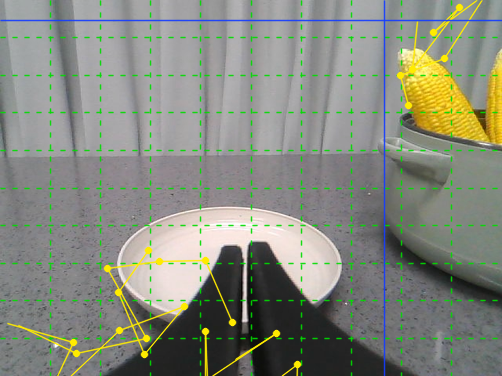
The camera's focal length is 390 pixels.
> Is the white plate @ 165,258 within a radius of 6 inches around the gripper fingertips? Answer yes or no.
No
